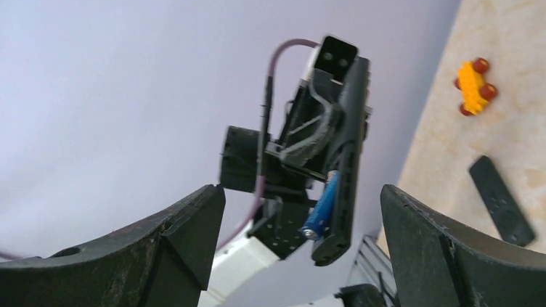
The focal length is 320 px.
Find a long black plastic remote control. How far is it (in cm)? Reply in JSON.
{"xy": [510, 220], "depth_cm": 40.7}
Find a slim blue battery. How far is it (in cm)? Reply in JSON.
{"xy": [315, 225], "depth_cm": 15.7}
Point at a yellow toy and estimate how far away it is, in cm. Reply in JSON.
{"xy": [480, 91], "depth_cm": 51.4}
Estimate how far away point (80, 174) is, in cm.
65.7
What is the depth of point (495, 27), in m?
0.562
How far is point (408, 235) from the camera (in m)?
0.109
